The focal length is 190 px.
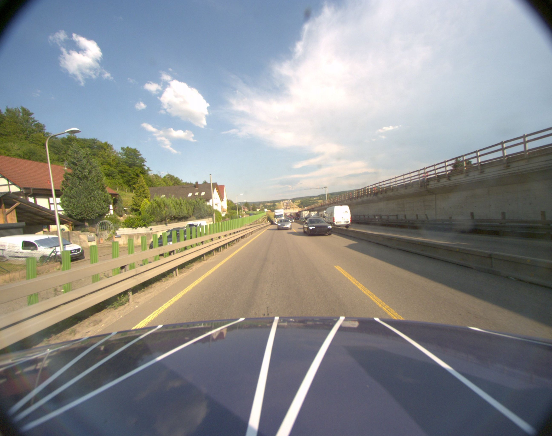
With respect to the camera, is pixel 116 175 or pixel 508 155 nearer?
pixel 508 155

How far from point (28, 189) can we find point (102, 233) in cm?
905

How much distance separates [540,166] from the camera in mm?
11234

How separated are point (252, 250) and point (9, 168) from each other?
28537 mm

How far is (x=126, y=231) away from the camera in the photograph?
18377 millimetres

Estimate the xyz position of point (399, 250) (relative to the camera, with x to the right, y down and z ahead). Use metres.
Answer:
(5.11, 1.24, 8.11)

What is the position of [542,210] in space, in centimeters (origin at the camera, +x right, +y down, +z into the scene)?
(1647, -63, 1201)

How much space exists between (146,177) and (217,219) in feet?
128

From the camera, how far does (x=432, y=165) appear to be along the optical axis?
18688mm

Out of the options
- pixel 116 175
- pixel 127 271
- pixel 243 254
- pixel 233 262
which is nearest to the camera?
pixel 127 271

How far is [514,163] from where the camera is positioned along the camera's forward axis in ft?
40.7

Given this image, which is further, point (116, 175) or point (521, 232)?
point (116, 175)

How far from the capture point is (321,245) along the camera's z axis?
1102cm

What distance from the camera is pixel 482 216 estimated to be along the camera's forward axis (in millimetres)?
15627

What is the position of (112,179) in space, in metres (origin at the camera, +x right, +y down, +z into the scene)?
(-48.13, -11.90, 56.84)

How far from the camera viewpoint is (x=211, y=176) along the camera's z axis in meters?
34.8

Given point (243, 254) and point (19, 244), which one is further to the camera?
point (19, 244)

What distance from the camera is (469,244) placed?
9.45m

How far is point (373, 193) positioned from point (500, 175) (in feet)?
58.1

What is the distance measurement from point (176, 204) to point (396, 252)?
74.0 ft

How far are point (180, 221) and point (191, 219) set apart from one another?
13.8ft

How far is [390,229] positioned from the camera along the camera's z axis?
19.3m

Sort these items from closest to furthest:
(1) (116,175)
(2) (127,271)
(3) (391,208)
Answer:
(2) (127,271), (3) (391,208), (1) (116,175)
